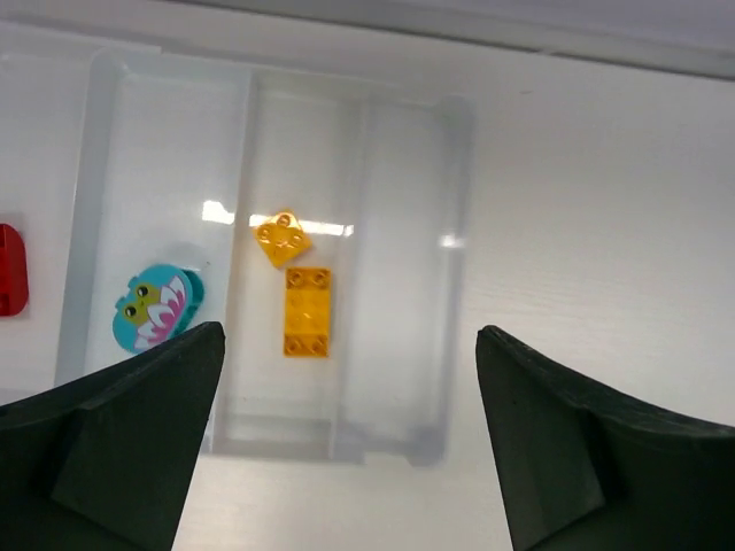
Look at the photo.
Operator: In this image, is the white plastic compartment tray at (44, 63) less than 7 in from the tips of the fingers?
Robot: no
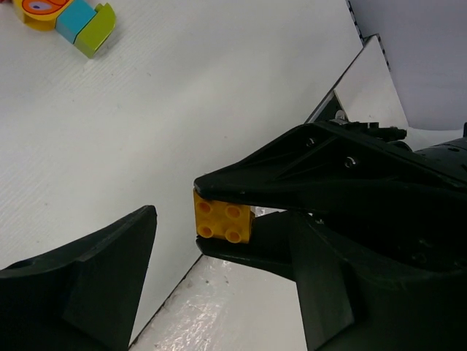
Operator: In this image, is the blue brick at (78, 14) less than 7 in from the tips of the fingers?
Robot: no
